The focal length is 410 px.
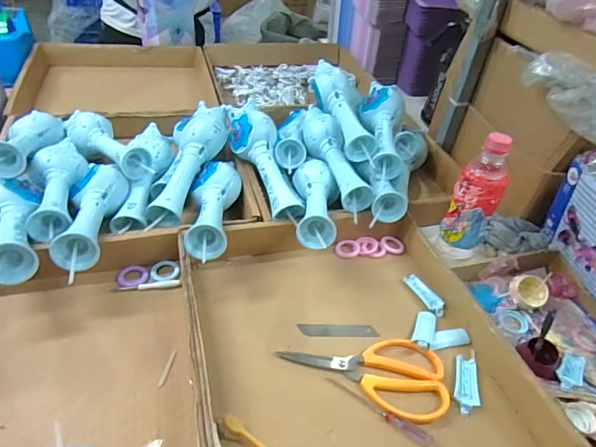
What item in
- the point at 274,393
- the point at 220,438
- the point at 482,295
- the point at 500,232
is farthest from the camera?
the point at 500,232

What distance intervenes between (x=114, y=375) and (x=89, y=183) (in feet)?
0.904

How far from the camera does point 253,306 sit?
52.7 centimetres

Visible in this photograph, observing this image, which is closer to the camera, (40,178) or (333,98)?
(40,178)

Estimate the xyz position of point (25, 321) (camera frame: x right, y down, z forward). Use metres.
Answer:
(-0.317, 0.114, 0.478)

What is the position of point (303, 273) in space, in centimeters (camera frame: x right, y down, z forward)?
(0.8, 7.1, 58.3)

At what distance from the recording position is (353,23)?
1117 mm

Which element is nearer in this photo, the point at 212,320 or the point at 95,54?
the point at 212,320

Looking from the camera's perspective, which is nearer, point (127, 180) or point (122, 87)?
point (127, 180)

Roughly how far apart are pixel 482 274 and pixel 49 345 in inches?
21.90

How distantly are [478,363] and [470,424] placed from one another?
8.7 cm

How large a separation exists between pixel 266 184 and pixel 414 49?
62.4cm

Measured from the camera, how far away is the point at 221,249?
510mm

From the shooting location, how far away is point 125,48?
3.411ft

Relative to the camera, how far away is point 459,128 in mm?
778

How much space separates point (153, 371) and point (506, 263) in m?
0.478

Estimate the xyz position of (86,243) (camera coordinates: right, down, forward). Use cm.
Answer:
(-24.8, 2.3, 48.2)

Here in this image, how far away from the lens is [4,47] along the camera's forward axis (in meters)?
0.855

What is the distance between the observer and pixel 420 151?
735mm

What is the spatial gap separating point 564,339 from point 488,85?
16.15 inches

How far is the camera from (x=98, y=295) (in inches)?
20.84

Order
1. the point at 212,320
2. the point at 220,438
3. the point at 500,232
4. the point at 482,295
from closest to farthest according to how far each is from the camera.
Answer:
the point at 220,438, the point at 212,320, the point at 482,295, the point at 500,232

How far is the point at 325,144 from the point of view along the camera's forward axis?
682 millimetres
